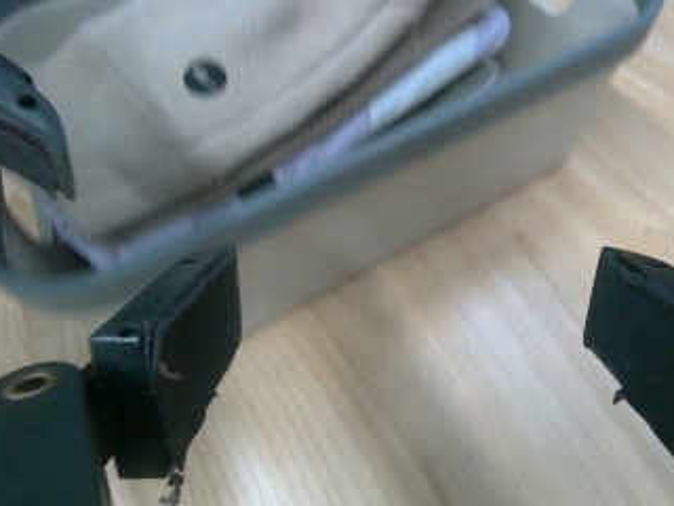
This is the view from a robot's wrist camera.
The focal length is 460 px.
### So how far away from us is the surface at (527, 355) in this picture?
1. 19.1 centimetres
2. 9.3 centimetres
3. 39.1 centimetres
1.

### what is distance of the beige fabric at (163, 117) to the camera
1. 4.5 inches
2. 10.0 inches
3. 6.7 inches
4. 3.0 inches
3.

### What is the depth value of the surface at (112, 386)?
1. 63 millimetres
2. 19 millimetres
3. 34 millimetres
1.

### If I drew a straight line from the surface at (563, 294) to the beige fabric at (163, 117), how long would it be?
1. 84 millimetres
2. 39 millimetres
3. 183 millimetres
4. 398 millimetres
3.

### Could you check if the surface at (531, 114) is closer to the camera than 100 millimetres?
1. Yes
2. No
2.

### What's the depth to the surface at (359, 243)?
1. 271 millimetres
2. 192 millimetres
2.

